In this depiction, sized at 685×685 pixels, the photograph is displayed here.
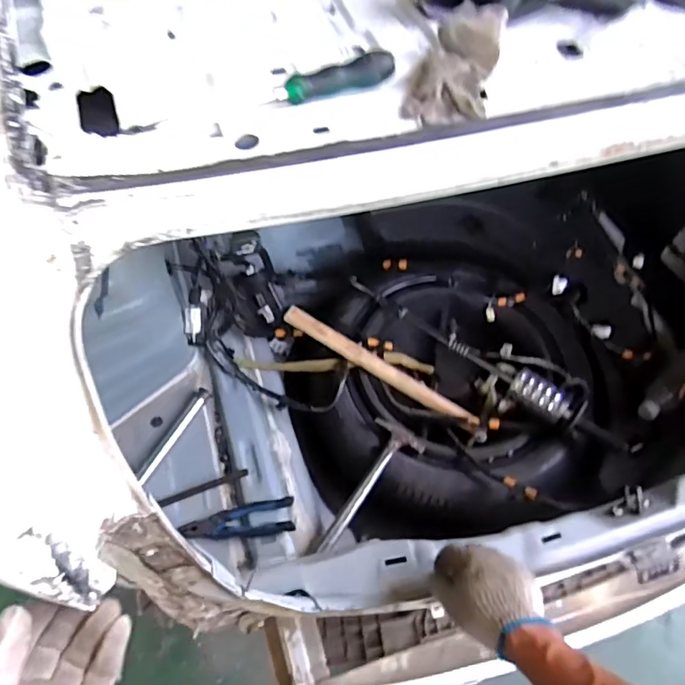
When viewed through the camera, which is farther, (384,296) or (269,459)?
(384,296)

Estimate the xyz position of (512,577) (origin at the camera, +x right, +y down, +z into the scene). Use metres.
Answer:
(0.177, 0.244, 0.556)

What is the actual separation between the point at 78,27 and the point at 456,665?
0.936 meters

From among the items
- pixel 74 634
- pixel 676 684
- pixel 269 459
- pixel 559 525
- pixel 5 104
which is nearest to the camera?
pixel 74 634

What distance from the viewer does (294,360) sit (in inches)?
42.73

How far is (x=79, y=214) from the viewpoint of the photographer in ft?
1.544

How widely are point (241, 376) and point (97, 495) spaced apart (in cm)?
59.7

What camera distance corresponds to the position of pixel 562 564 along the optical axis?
652 mm

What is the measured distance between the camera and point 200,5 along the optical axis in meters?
0.633

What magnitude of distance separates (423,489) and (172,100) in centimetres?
69.9

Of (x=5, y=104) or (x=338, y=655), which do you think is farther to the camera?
(x=338, y=655)

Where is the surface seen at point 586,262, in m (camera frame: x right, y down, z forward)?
(0.558, -0.183, 1.221)

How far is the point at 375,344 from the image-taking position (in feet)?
3.494

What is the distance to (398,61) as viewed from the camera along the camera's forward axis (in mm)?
604

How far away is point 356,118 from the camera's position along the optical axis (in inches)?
21.12

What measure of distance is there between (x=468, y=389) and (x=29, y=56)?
2.905 feet

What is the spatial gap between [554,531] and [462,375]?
45.3cm

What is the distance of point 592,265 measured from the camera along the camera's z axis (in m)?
1.213

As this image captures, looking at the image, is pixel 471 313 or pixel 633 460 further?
pixel 471 313

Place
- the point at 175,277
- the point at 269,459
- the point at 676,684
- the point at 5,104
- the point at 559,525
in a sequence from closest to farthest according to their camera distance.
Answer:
1. the point at 5,104
2. the point at 559,525
3. the point at 269,459
4. the point at 175,277
5. the point at 676,684

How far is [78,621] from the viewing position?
1.331 ft

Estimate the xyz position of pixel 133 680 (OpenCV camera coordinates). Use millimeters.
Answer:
(-450, 728, 1151)

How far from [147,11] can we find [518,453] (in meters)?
0.874
